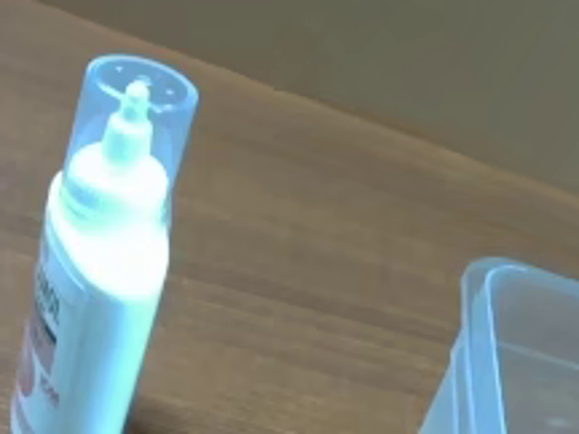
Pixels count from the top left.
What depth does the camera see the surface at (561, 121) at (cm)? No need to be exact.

Its depth is about 60 centimeters.

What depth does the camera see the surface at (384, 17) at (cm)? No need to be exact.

Its depth is about 58 centimeters.

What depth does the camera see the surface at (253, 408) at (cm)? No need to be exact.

Its depth is about 35 centimeters.

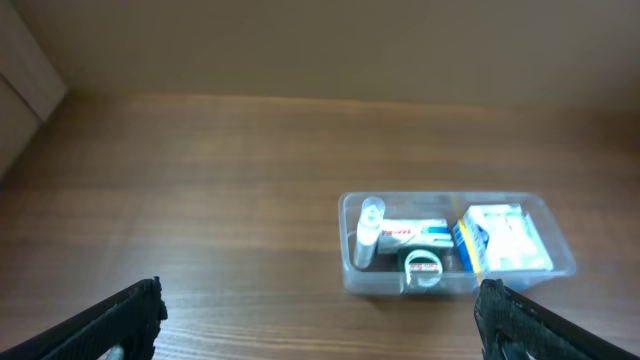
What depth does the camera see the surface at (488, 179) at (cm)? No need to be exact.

Its depth is about 64 centimeters.

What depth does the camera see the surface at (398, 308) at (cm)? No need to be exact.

Its depth is about 48 centimeters.

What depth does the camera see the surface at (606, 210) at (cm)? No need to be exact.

Its depth is about 62 centimeters.

